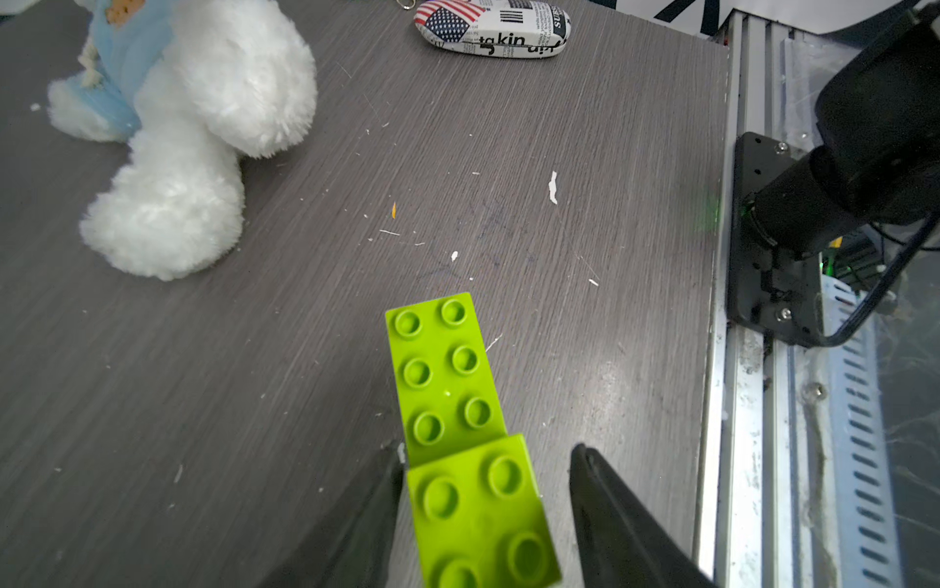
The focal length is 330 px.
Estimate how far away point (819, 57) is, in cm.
41.1
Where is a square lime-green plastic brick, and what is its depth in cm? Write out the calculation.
Pixel: (481, 527)
Edges: (417, 541), (542, 507)
Size in pixels = √((542 - 417)² + (541 - 507)²) = 130 px
True size ≈ 3.1 cm
Distance from the camera = focal length × true size / size in pixels = 330 × 3.1 / 130 = 7.9 cm
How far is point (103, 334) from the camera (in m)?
0.22
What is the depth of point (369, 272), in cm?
25.5
